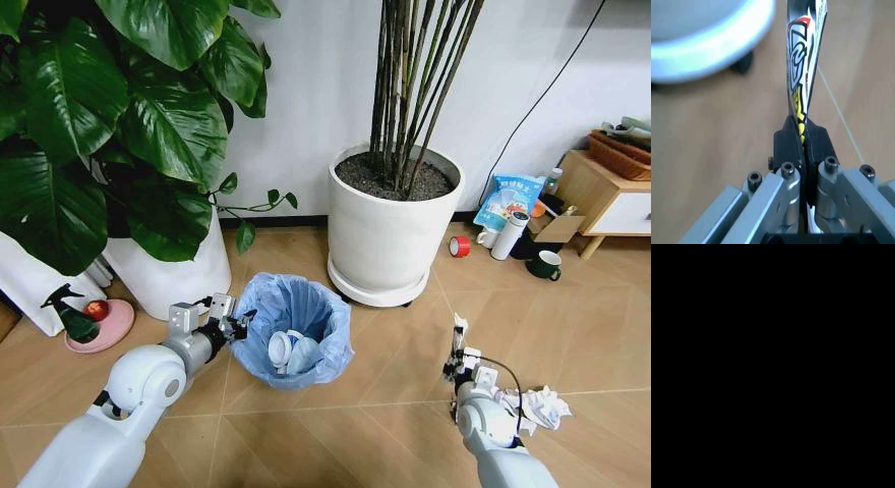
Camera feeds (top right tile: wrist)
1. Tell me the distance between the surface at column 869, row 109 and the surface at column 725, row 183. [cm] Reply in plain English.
A straight line from the surface at column 869, row 109 to the surface at column 725, row 183 would be 32.1cm long.
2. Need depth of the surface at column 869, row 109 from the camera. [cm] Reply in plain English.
The camera sees the surface at column 869, row 109 at a depth of 35.5cm.
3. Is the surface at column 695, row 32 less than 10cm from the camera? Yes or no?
no
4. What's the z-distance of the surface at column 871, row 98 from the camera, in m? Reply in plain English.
The distance between the lens and the surface at column 871, row 98 is 0.369m.
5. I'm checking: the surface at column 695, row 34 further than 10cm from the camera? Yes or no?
yes
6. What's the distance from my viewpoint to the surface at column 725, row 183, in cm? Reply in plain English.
In camera coordinates, the surface at column 725, row 183 has a depth of 29.4cm.
